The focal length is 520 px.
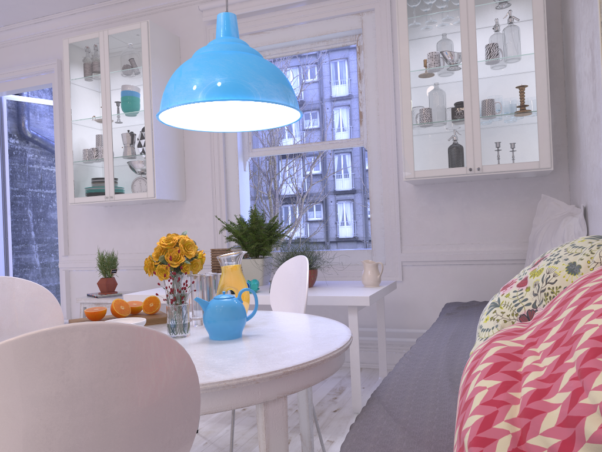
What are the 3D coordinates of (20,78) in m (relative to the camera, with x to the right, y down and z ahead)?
(-2.61, -1.37, 4.84)

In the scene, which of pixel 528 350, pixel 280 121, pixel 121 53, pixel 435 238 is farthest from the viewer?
pixel 121 53

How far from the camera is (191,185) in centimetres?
414

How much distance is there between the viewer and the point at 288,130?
4.00m

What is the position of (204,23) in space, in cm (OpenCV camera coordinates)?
(-76, -158, 409)

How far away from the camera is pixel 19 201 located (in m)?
5.27

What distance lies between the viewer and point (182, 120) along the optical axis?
220cm

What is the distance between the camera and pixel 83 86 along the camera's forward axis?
4019 millimetres

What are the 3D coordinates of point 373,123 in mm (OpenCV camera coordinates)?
(509, -715, 3656)

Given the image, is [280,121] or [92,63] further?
[92,63]

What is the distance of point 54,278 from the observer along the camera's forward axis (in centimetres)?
548

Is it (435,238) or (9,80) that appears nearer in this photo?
(435,238)

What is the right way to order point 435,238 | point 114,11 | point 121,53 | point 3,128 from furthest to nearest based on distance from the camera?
point 3,128 → point 114,11 → point 121,53 → point 435,238

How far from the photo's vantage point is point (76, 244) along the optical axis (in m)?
4.57

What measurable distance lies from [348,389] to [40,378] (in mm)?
2605

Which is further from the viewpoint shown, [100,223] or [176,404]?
[100,223]

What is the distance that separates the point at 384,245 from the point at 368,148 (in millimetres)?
694

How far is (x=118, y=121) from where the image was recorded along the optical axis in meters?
3.91

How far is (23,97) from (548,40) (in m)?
4.86

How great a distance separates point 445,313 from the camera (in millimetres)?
2746

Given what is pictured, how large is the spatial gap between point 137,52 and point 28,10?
139cm

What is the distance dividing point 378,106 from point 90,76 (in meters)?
2.21

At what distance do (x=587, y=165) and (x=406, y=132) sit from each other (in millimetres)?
1009
